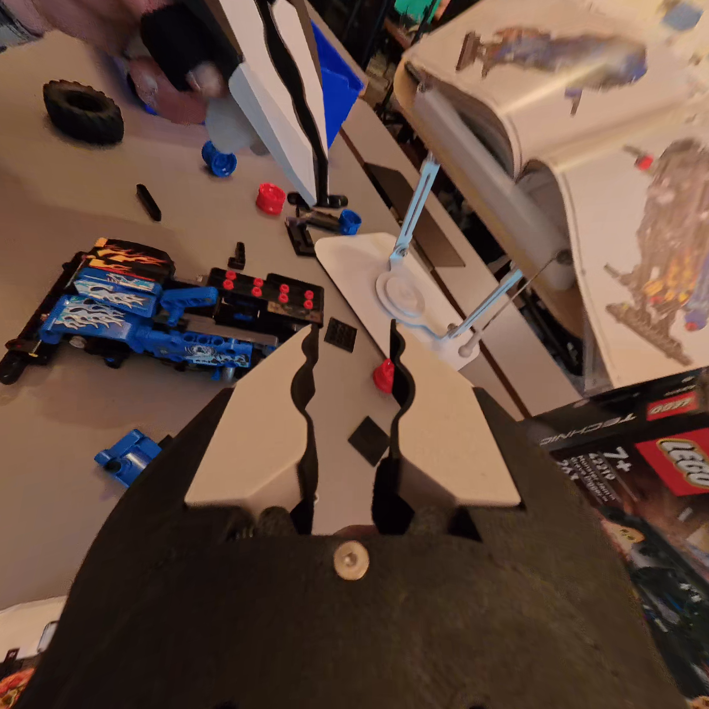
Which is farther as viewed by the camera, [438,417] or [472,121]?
[472,121]

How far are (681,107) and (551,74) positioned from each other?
0.081 m

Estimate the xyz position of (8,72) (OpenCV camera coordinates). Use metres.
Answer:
(-0.328, -0.267, 0.282)

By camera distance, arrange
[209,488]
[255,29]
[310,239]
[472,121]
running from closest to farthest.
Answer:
[209,488] → [255,29] → [472,121] → [310,239]

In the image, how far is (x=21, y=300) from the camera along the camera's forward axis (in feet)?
0.646

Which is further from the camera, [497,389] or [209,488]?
[497,389]

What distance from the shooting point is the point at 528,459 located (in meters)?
0.071

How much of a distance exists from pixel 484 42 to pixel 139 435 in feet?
1.266

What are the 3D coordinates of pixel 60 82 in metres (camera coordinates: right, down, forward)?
(-0.269, -0.249, 0.272)

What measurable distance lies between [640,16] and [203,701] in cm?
44.5

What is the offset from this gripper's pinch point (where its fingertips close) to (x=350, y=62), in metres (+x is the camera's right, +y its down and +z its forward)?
(-0.009, -0.682, 0.557)

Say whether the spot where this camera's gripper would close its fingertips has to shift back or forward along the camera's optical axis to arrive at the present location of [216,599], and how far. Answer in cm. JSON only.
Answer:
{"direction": "back", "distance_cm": 10.8}

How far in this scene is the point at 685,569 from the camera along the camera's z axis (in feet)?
0.516

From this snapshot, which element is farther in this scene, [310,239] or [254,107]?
[310,239]

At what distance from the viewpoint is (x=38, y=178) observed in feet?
0.802

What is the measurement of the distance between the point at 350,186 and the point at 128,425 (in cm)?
45.0

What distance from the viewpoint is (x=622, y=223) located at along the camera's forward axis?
0.559ft

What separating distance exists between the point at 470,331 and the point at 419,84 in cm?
28.4

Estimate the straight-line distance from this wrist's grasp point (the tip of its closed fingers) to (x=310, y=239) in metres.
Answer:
0.242

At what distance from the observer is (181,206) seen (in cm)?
29.9

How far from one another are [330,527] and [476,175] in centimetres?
28.9

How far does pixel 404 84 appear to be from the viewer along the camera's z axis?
0.934ft

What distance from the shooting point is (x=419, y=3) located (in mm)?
2055

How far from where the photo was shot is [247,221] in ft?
1.089

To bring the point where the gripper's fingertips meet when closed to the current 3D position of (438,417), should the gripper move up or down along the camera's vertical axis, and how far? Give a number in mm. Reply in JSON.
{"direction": "down", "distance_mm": 32}

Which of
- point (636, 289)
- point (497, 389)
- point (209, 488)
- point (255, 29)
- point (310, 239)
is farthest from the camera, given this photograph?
point (497, 389)

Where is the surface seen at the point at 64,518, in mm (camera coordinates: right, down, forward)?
(-153, 87, 157)
